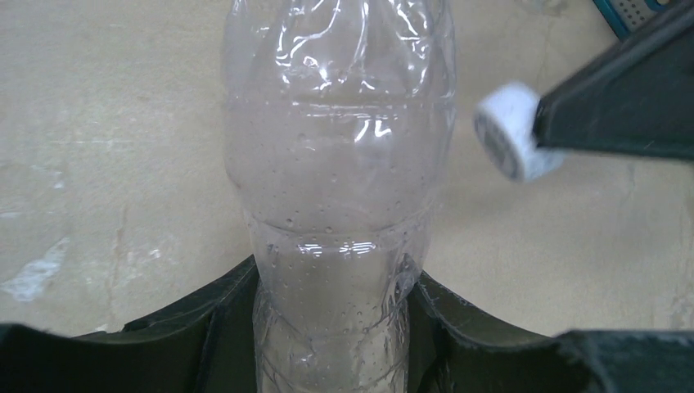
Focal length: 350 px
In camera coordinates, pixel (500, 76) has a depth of 8.6 inches.
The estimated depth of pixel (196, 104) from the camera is 6.6 inches.
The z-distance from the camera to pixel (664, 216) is 9.7 inches.
